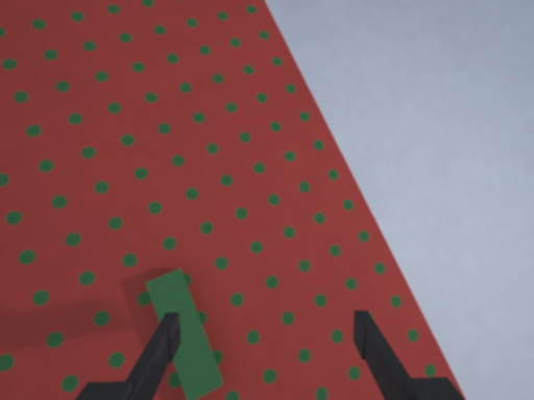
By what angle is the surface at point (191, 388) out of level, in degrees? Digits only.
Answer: 0
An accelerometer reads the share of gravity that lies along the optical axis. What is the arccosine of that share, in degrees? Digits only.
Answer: 17
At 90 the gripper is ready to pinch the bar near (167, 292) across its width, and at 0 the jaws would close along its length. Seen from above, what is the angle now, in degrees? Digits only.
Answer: 67
